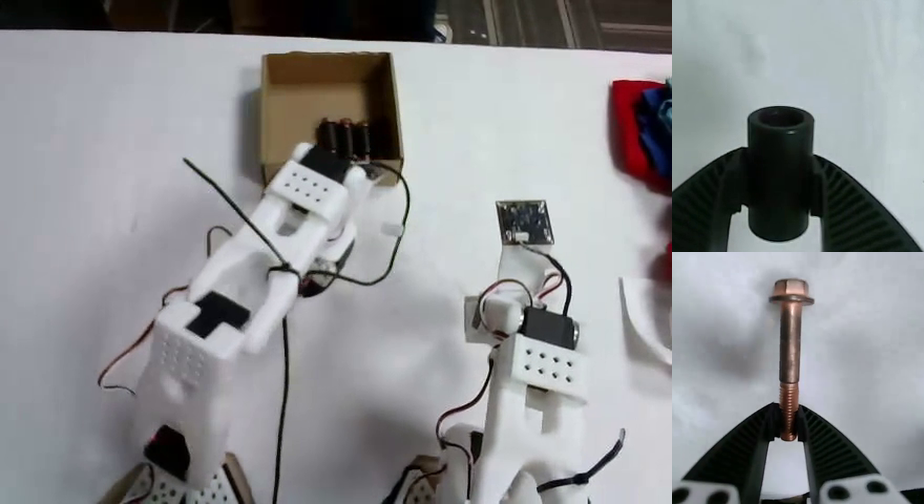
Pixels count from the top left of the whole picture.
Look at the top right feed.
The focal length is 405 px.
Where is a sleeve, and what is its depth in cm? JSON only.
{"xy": [780, 147], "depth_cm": 11.4}
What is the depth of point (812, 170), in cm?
12.4
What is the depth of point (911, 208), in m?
0.176
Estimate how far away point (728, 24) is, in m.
0.165
